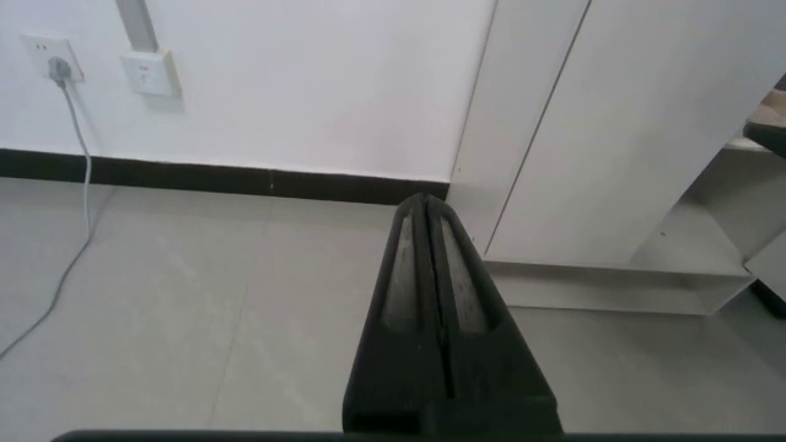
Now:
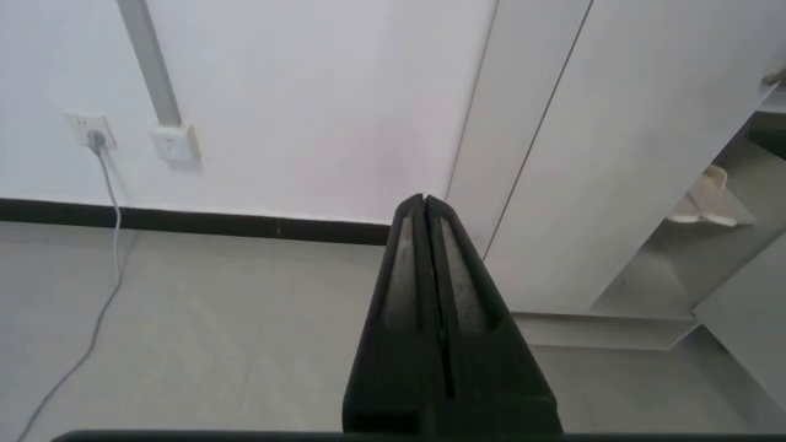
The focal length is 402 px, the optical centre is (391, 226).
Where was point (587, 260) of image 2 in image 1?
[635, 193]
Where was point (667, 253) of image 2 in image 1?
[709, 207]
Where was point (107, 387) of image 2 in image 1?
[67, 353]
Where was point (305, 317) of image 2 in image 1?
[301, 278]
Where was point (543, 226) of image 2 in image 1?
[588, 141]
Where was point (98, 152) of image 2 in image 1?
[63, 85]
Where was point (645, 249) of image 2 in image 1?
[681, 205]
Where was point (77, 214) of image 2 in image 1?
[43, 165]
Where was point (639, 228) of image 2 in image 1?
[700, 148]
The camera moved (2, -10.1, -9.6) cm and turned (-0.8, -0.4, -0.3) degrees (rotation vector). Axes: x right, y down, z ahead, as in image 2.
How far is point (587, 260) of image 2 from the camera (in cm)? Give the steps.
In image 1: (635, 193)
Lens distortion: small
With the camera's turn undone = (635, 193) rotated by (0.8, 0.4, 0.3) degrees = (639, 188)
Parallax in y = 188 − 260 = -72 px
Pixels from centre = 188 − 226 = -38 px
Depth = (focal length × move down − pixels from centre × move ahead) / parallax = (402 × (-10.1) − (-38) × (-9.6)) / (-72) = (-4060.2 − 364.8) / (-72) = -4425 / (-72) = 61.5 cm
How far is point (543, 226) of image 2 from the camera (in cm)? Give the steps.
In image 1: (588, 141)
Lens distortion: small
With the camera's turn undone = (588, 141) rotated by (0.8, 0.4, 0.3) degrees = (593, 136)
Parallax in y = 136 − 226 = -90 px
Pixels from centre = 136 − 226 = -90 px
Depth = (focal length × move down − pixels from centre × move ahead) / parallax = (402 × (-10.1) − (-90) × (-9.6)) / (-90) = (-4060.2 − 864) / (-90) = -4924.2 / (-90) = 54.7 cm
